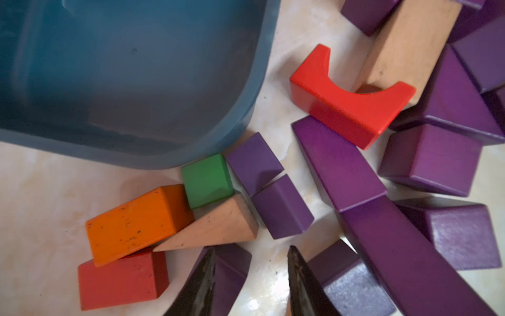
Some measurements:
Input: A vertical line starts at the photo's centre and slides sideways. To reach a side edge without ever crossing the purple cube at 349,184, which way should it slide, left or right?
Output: left
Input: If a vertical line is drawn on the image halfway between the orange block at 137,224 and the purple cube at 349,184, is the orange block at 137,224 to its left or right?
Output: left
